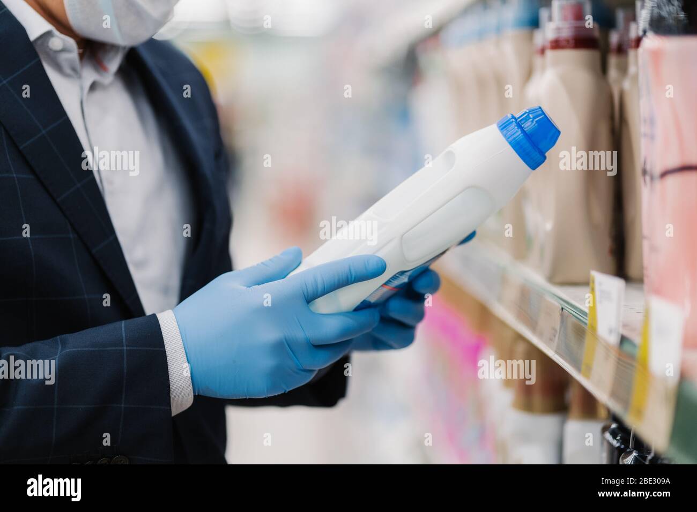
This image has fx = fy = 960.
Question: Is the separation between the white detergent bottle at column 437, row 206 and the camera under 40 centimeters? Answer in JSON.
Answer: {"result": false}

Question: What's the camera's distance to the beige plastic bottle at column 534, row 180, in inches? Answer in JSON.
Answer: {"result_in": 36.8}

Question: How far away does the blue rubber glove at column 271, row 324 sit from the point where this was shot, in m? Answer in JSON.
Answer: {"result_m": 0.827}

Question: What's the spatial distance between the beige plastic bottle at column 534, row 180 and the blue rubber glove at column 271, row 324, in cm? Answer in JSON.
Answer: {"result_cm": 30.2}

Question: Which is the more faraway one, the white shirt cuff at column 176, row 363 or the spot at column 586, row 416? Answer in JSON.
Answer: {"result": "spot at column 586, row 416"}

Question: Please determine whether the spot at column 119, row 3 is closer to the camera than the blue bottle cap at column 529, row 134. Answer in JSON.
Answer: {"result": false}

